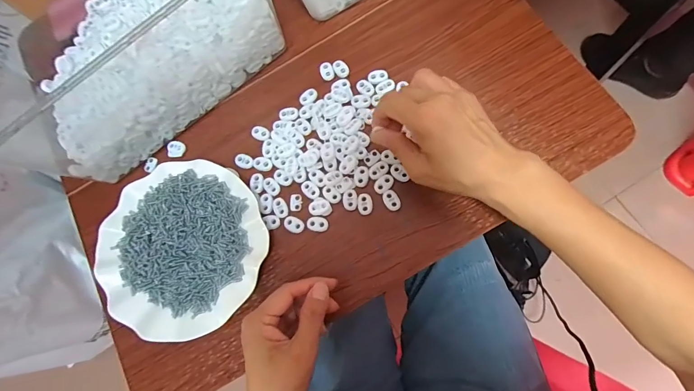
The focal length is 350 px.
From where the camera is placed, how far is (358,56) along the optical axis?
418mm

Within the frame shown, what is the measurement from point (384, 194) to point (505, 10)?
25.0 centimetres

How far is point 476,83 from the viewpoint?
393 millimetres

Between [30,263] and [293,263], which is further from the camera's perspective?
[30,263]

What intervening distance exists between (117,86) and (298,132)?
0.20 metres

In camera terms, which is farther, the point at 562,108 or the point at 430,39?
the point at 430,39

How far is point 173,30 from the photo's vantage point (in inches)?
16.22

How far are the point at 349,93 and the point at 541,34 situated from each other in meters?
0.22

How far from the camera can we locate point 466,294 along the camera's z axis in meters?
0.46

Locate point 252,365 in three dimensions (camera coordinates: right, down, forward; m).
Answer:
(-0.078, 0.139, 0.290)

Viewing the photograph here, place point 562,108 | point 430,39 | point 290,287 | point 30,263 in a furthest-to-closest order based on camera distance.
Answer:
point 30,263, point 430,39, point 562,108, point 290,287

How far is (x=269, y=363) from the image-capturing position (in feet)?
0.95

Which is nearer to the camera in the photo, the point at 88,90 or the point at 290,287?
the point at 290,287

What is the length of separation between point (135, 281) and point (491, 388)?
0.42 m

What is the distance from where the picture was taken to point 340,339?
43.6 cm

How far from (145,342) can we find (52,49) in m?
0.41

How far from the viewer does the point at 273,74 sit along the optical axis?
0.46 m

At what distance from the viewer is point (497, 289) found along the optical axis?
461mm

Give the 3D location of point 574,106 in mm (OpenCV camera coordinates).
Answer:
(235, -91, 366)

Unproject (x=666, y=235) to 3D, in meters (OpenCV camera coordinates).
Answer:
(0.710, 0.089, 0.788)

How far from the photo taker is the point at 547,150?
1.196ft

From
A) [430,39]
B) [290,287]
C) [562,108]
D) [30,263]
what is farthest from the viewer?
[30,263]

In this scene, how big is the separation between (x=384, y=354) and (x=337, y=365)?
0.07 meters
